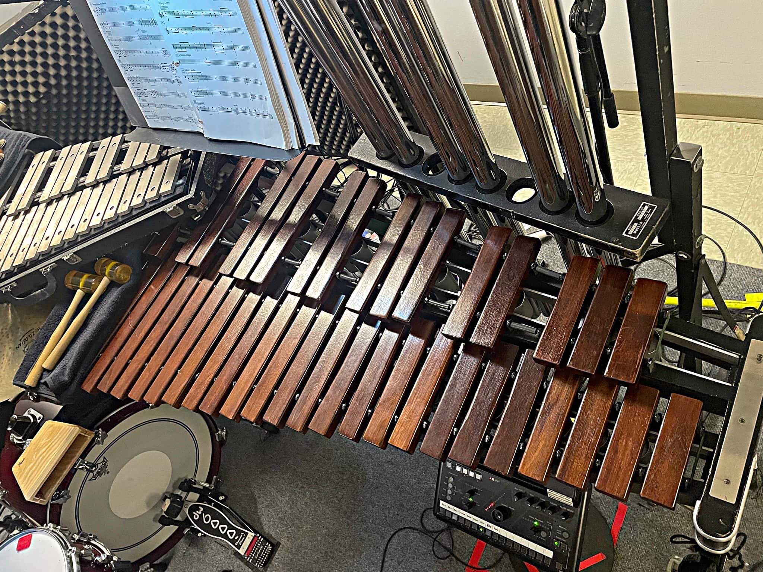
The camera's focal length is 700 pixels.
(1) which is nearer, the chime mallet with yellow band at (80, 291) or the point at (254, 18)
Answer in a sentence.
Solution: That's the point at (254, 18).
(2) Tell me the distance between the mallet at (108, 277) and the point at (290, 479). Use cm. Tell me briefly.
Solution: Looks like 69 cm.
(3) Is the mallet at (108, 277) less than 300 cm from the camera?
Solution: yes
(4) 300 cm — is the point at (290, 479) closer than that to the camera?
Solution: yes
